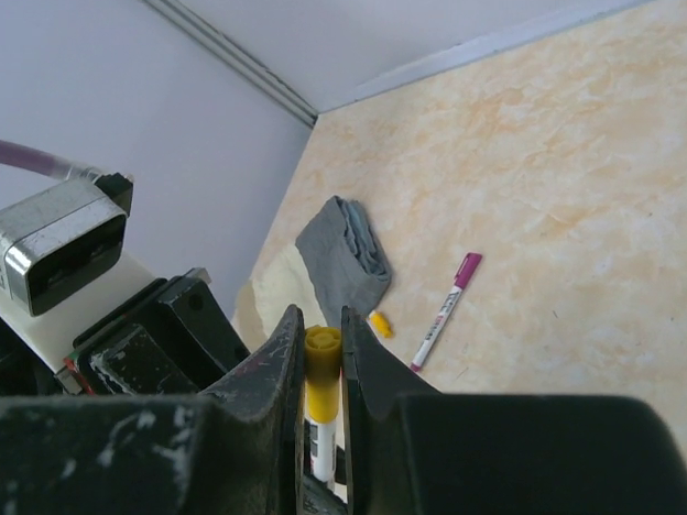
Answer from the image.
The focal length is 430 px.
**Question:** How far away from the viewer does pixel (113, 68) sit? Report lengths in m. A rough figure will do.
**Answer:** 0.73 meters

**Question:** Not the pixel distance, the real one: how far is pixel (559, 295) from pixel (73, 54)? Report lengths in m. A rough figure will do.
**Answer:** 0.79 meters

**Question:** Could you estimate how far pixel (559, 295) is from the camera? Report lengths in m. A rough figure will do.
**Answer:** 0.38 meters

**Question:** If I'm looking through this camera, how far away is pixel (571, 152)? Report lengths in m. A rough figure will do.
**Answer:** 0.43 meters

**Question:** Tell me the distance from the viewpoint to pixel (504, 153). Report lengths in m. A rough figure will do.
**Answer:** 0.49 meters

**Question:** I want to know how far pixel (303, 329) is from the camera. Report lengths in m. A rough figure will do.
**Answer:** 0.12 meters

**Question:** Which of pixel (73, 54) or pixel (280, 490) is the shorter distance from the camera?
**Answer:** pixel (280, 490)

